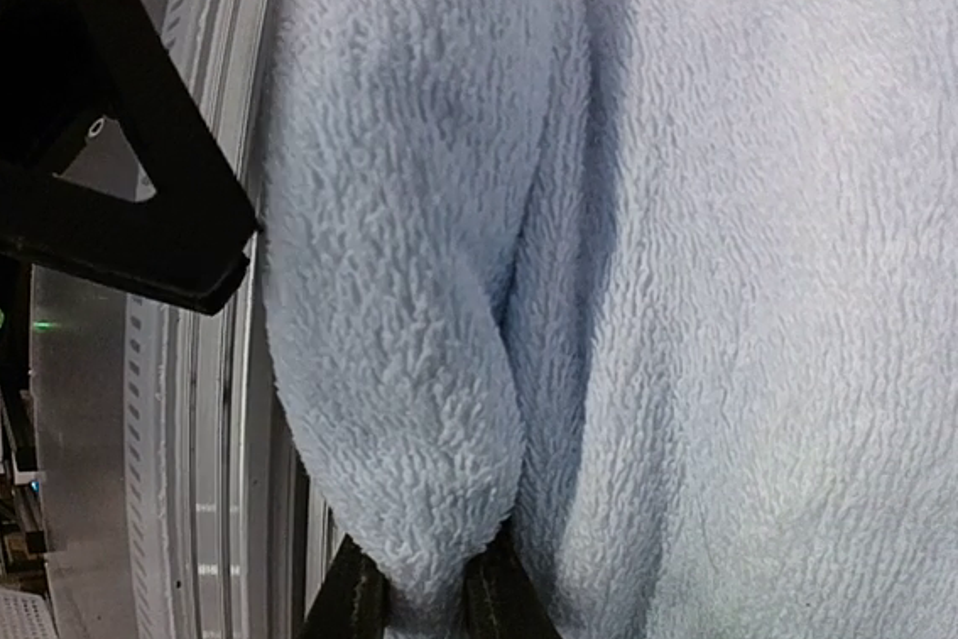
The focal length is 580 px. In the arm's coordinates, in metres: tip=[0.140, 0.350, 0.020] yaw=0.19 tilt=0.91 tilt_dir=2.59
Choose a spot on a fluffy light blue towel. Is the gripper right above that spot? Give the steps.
Fluffy light blue towel: at (614, 222)
Going straight down, the gripper lands at: (464, 527)
Offset right in the picture: about 0.032 m
Offset up in the picture: about 0.055 m
Picture right, in the arm's axes = (cos(yaw), sin(yaw)) = (cos(0.19), sin(0.19)) = (0.982, 0.189)
Picture up, in the arm's axes = (-sin(yaw), cos(yaw)) = (-0.189, 0.982)
Move = offset right * picture right + offset up * picture up = 0.032 * (0.982, 0.189) + 0.055 * (-0.189, 0.982) = (0.021, 0.060) m
New position = tip + move = (0.140, 0.350) + (0.021, 0.060) = (0.161, 0.410) m
Distance to move = sqrt(0.021^2 + 0.060^2) = 0.064 m
Lined up (within 0.02 m)? 0.064 >= 0.02, so no
